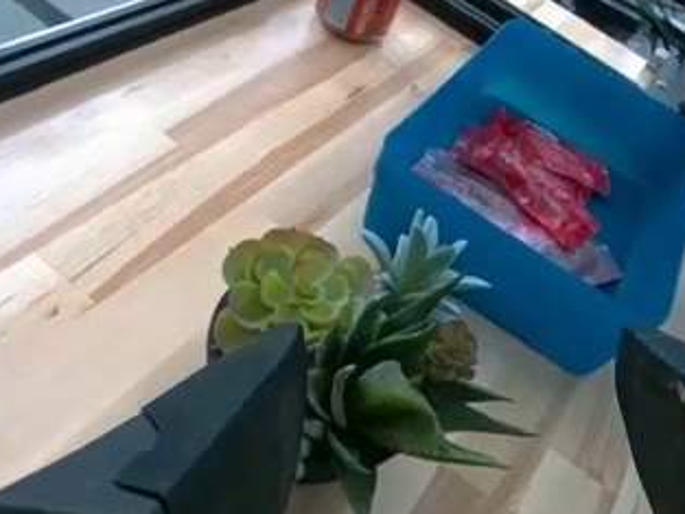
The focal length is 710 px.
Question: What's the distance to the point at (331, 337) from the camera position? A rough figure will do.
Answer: around 0.27 metres

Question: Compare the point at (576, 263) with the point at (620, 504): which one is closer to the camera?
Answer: the point at (620, 504)

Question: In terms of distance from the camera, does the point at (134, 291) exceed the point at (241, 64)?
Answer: nope

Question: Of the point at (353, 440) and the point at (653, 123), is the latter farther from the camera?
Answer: yep

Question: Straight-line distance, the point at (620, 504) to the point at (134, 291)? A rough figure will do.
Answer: around 0.27 metres

